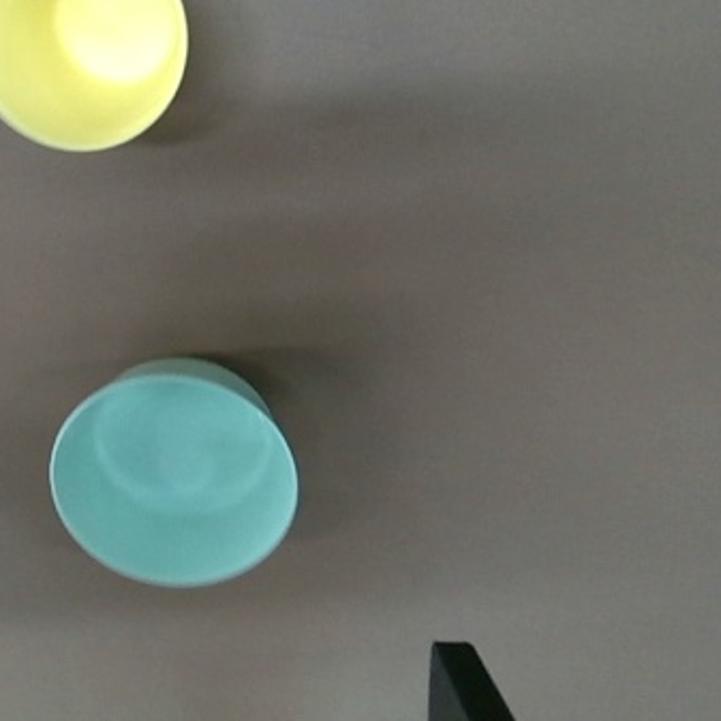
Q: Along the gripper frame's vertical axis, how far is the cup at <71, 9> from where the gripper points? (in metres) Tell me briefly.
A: It's 0.185 m up.
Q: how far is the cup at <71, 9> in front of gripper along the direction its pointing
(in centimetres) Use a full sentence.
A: Ignoring sideways offset, the cup at <71, 9> is ahead of the fingertips along the gripper's pointing direction by 20.1 cm.
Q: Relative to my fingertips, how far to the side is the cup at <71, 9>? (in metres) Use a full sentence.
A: The lateral shift required before the jaws line up with the cup at <71, 9> is 0.062 m to the left.
